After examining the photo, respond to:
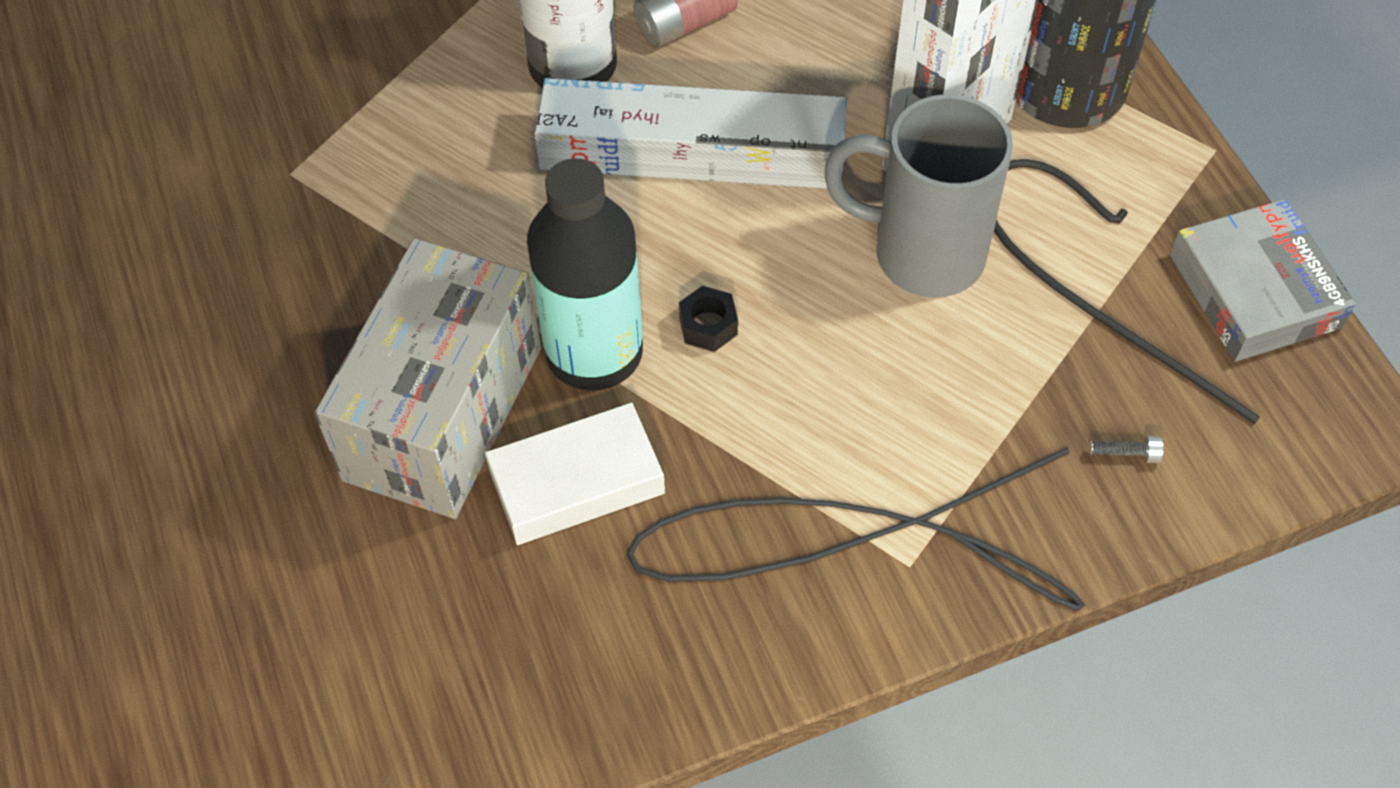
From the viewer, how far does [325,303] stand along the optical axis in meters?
0.999

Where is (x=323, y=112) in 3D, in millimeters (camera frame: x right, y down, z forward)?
(-243, -182, 1077)

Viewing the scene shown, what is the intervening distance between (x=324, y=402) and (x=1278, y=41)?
1.793 m

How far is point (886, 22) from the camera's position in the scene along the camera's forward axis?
1113 mm

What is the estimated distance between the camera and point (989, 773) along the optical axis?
5.753 feet

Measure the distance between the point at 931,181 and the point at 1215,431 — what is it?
0.720 feet

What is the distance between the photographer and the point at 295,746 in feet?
2.807

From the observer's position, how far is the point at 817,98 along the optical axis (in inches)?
40.58

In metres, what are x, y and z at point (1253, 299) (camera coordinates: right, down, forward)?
(0.320, -0.055, 0.962)

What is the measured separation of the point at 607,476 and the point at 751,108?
26.3 centimetres

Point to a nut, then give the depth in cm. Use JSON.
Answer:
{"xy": [708, 304], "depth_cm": 98.5}

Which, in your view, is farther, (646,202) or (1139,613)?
(1139,613)

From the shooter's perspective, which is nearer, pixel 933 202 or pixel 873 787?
pixel 933 202

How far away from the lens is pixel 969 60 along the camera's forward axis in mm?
951

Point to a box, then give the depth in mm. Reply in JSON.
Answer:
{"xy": [575, 473], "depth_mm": 911}

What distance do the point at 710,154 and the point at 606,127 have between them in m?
0.066

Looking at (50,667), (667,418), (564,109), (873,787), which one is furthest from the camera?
(873,787)

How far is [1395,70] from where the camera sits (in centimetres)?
225.6

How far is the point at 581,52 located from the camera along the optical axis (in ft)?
3.444
